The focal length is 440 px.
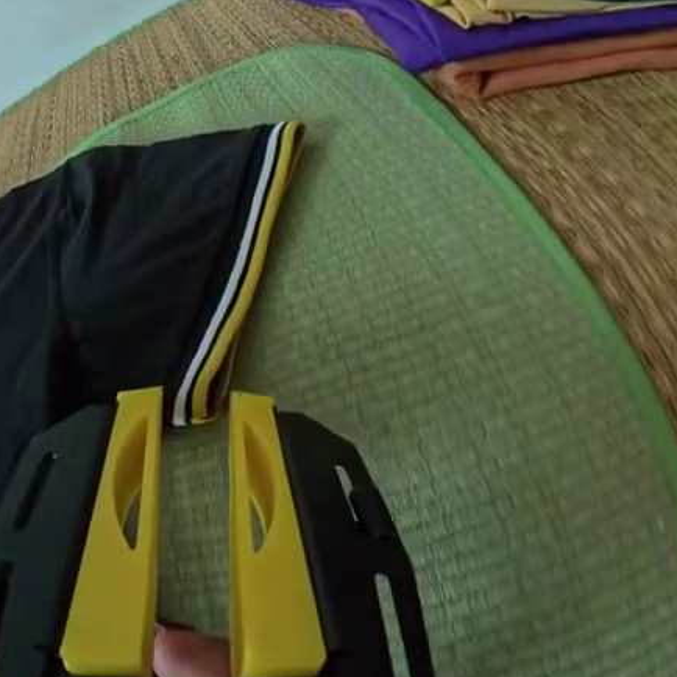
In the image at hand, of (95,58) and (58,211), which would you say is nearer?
(58,211)

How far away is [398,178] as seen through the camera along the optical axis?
0.909ft

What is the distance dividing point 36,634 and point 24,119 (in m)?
0.71

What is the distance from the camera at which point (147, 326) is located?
9.65 inches

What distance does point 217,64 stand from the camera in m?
0.41

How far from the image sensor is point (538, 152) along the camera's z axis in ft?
0.90

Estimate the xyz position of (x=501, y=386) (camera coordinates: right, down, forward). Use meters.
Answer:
(0.077, 0.020, 0.203)

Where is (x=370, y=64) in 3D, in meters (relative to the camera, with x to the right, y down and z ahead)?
(0.041, -0.233, 0.350)

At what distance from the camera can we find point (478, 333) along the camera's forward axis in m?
0.22

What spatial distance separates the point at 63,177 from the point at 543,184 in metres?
0.40

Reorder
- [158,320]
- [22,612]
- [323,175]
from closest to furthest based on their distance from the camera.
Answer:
[22,612]
[158,320]
[323,175]

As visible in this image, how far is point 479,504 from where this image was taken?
17.9 cm

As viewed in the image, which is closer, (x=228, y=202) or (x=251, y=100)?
(x=228, y=202)

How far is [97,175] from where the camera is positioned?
0.32m

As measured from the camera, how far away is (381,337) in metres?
0.23

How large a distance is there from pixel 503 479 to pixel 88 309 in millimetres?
265

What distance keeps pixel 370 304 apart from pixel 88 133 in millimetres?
395

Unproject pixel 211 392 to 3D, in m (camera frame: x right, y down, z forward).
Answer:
(-0.063, 0.026, 0.211)

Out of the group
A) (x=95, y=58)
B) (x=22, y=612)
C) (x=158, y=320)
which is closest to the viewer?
(x=22, y=612)

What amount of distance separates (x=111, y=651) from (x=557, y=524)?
18.0 centimetres

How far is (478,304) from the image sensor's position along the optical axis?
0.740 feet

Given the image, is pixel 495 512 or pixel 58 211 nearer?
pixel 495 512

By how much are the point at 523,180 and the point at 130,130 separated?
1.141 feet
